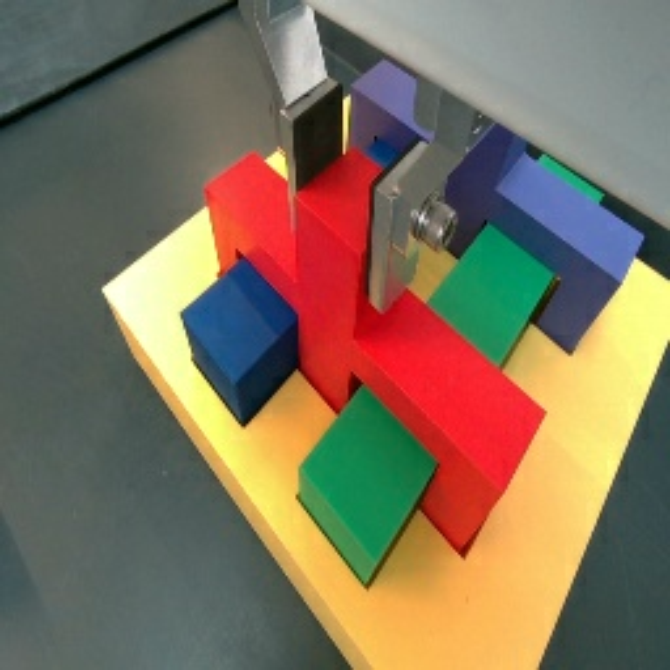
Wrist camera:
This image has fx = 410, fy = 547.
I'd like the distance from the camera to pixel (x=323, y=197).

Around 140 mm.

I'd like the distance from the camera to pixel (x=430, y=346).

Around 153 mm.

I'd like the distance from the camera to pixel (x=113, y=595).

Around 200 mm.

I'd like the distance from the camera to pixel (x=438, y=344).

Around 154 mm.

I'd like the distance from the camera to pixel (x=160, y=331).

Around 203 mm.

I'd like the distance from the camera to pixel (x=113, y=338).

Around 263 mm.

